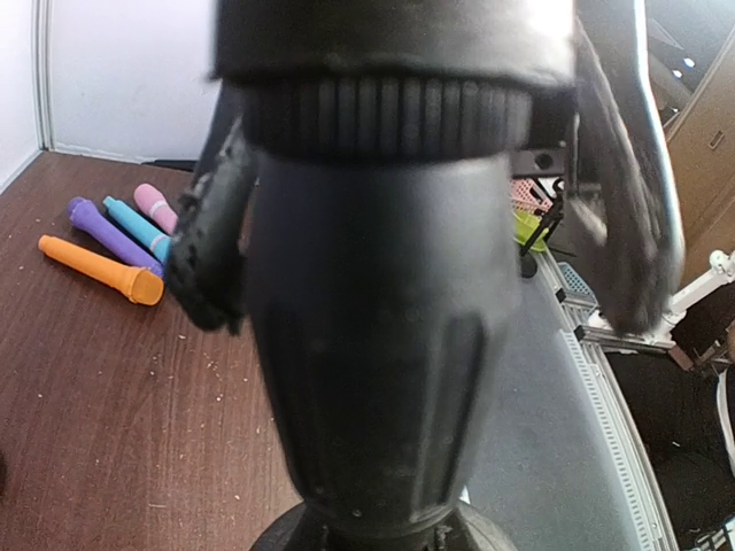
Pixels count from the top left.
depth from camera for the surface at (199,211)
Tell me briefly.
60 mm from the camera.
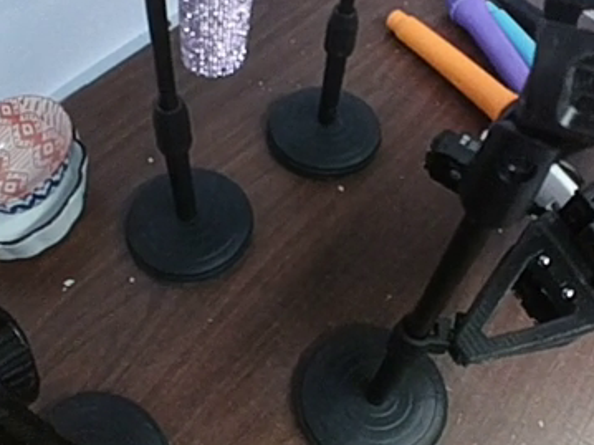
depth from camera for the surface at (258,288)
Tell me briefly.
444 mm from the camera.
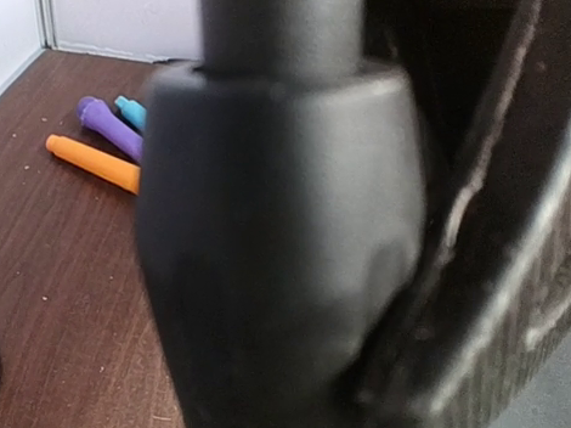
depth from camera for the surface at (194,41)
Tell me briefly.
779 mm from the camera.
